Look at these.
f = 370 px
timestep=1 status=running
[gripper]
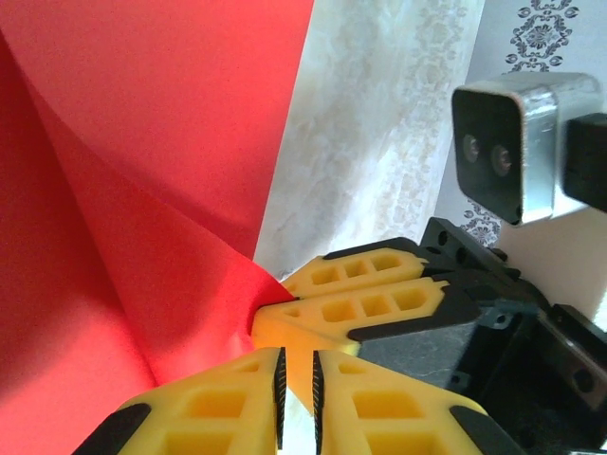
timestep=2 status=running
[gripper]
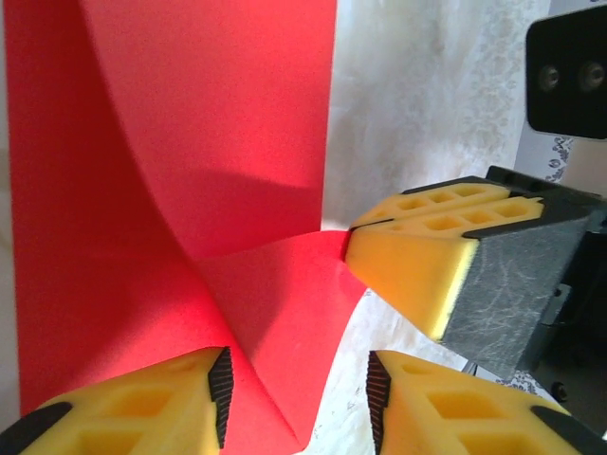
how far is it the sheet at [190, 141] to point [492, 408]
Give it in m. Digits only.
0.090
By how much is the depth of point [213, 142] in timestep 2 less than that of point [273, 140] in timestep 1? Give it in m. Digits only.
0.035
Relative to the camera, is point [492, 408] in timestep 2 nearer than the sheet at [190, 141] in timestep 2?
yes
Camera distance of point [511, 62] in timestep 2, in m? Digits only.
0.385
